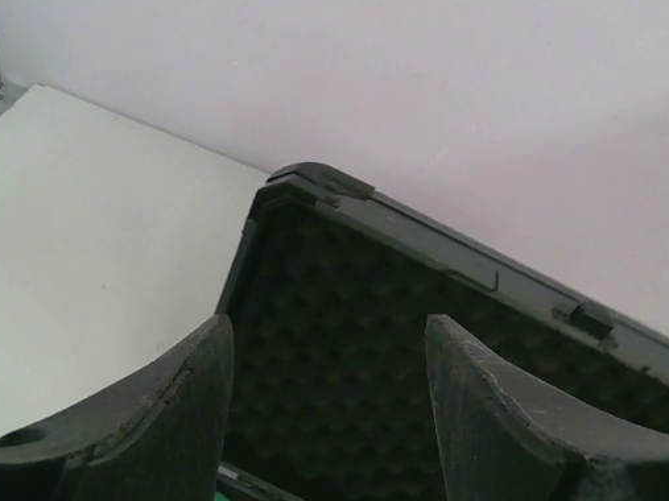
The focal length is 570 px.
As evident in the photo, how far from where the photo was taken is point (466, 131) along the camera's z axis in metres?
0.567

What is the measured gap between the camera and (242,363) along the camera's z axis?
340 millimetres

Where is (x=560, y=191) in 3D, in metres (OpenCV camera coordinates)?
(0.238, -0.062, 0.598)

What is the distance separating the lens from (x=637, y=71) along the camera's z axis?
49.7 centimetres

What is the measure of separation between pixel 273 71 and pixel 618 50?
31.0cm

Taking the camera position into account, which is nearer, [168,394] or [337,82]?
[168,394]

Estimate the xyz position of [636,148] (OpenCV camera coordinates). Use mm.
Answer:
(292, -99, 548)

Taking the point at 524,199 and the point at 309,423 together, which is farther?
the point at 524,199

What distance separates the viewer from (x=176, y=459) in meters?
0.092

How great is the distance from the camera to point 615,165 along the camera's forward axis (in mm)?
564

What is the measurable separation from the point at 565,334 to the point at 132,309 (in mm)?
353

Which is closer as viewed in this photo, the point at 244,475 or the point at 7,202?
the point at 244,475

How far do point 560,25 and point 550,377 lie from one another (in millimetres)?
329

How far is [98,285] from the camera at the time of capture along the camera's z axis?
0.485 metres

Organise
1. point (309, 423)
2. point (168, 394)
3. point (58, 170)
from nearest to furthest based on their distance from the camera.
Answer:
point (168, 394) < point (309, 423) < point (58, 170)

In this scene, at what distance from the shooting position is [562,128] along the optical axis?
54.6 centimetres

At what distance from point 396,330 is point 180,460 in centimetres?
22.1

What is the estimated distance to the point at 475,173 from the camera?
60.0 cm

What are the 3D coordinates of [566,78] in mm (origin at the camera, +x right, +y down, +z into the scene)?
(209, -155, 511)

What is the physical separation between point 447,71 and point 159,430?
50.0 cm

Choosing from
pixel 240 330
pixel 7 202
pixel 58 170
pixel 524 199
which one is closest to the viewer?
pixel 240 330

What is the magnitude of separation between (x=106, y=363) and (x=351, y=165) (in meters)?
0.321

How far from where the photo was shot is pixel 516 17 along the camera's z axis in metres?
0.482
